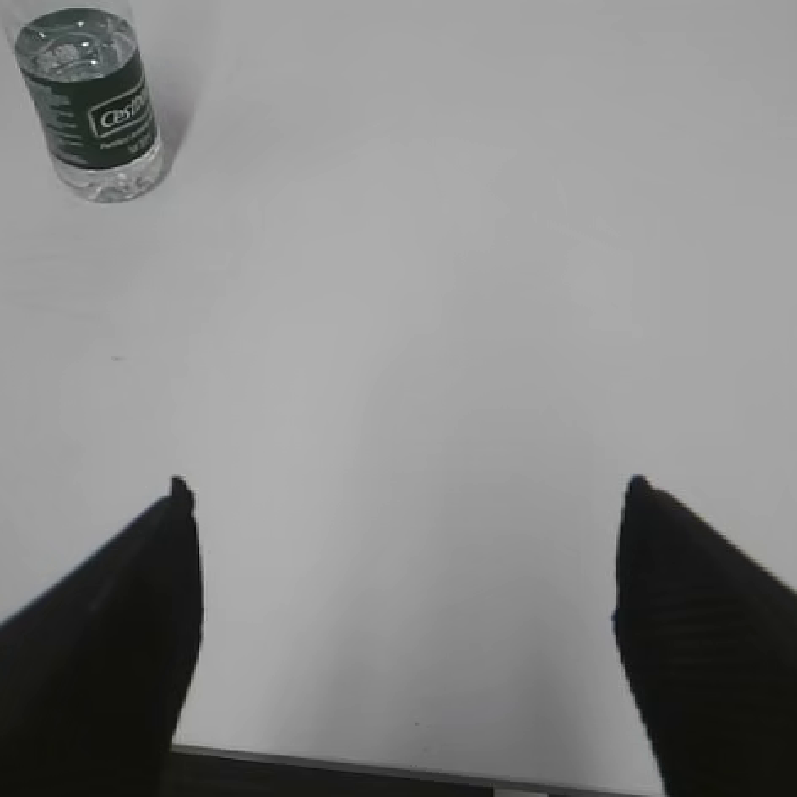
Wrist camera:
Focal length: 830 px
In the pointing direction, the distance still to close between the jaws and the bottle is thirty-two centimetres.
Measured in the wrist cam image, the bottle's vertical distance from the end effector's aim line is five centimetres up.
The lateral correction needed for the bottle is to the left.
